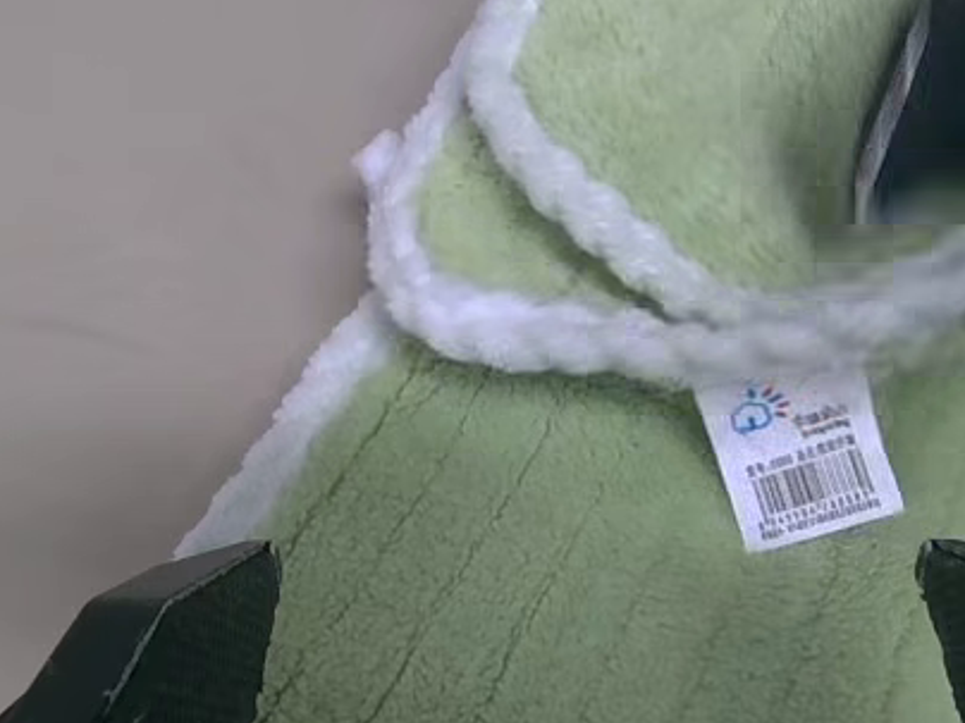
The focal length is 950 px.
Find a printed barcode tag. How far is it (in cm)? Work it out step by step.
Position in the image: (798, 456)
Endpoints: (722, 476), (877, 429)
Apparent size = √((877 - 722)² + (476 - 429)²) = 162 px
Physical size ≈ 2.4 cm
Distance = focal length · physical size / apparent size = 950 · 2.4 / 162 = 14.1 cm
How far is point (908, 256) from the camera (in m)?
0.142
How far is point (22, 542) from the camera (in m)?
0.152
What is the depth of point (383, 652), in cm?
12.4
